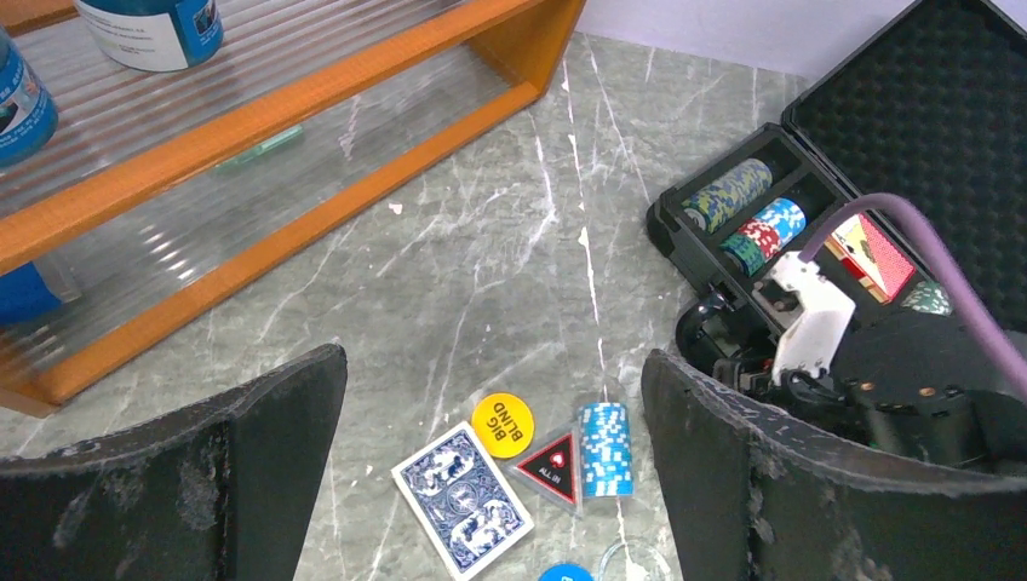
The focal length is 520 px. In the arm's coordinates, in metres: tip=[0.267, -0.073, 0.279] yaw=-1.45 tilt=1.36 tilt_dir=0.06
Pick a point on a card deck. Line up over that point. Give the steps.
Card deck: at (465, 502)
Spot straight below the gripper: (405, 471)
Offset right in the image ≈ 0.044 m
Offset up in the image ≈ -0.018 m
Image right, in the arm's axes = (cos(yaw), sin(yaw)) = (cos(-1.45), sin(-1.45)) = (0.121, -0.993)
Image up, in the arm's axes = (-sin(yaw), cos(yaw)) = (0.993, 0.121)
Move = offset right × image right + offset up × image up = 0.044 × (0.121, -0.993) + (-0.018) × (0.993, 0.121) = (-0.013, -0.046) m
Target = tip + move = (0.267, -0.073) + (-0.013, -0.046) = (0.254, -0.119) m
Length of the move = √((-0.013)² + (-0.046)²) = 0.048 m
Already lined up (within 0.02 m)? 0.048 ≥ 0.02, so no
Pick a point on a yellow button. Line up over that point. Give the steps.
Yellow button: at (500, 418)
Spot straight below the gripper: (405, 471)
Offset right in the image ≈ 0.070 m
Offset up in the image ≈ 0.045 m
Image right, in the arm's axes = (cos(yaw), sin(yaw)) = (cos(-1.45), sin(-1.45)) = (0.121, -0.993)
Image up, in the arm's axes = (-sin(yaw), cos(yaw)) = (0.993, 0.121)
Move = offset right × image right + offset up × image up = 0.070 × (0.121, -0.993) + 0.045 × (0.993, 0.121) = (0.053, -0.064) m
Target = tip + move = (0.267, -0.073) + (0.053, -0.064) = (0.320, -0.137) m
Length of the move = √(0.053² + (-0.064)²) = 0.083 m
Already lined up (within 0.02 m)? 0.083 ≥ 0.02, so no
